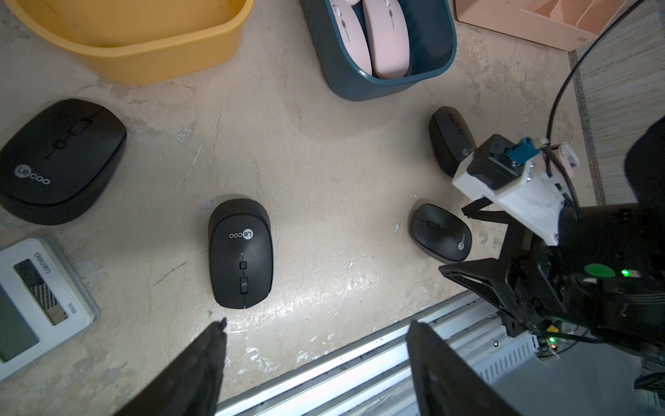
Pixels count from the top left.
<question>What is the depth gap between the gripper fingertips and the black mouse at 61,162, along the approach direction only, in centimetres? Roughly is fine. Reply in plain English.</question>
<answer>Moving straight along its axis, the tool tip reaches the level of the black mouse at 61,162 after 11 cm.</answer>
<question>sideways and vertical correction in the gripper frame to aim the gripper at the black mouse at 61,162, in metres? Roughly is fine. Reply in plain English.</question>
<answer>Aligning the claw with the black mouse at 61,162 in the gripper's frame takes 0.20 m left and 0.03 m up.</answer>
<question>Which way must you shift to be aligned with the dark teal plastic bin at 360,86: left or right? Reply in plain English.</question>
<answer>To center on the dark teal plastic bin at 360,86, the arm must translate right.</answer>
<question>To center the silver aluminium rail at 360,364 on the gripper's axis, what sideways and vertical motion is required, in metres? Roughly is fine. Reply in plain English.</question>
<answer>Aligning the claw with the silver aluminium rail at 360,364 in the end effector's frame takes 0.04 m right and 0.20 m down.</answer>
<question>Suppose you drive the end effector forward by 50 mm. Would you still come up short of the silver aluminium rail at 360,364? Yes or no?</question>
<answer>Yes</answer>
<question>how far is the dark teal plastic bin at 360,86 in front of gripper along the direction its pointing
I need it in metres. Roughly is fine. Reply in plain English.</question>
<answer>The forward offset of the dark teal plastic bin at 360,86 from the gripper's fingertips along the gripper's pointing direction is 0.21 m.</answer>
